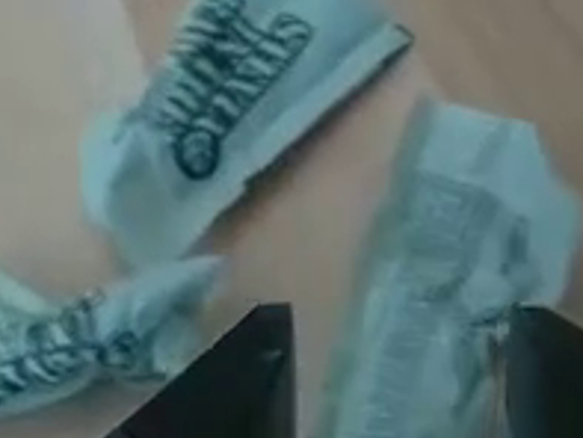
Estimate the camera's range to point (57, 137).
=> The depth is 15.7 cm.
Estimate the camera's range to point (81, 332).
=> The depth is 12.8 cm.
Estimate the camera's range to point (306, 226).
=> The depth is 14.3 cm.
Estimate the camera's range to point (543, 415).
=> The depth is 9.2 cm.
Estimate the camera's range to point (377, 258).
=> The depth is 13.6 cm.
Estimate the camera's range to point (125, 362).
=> The depth is 12.7 cm.
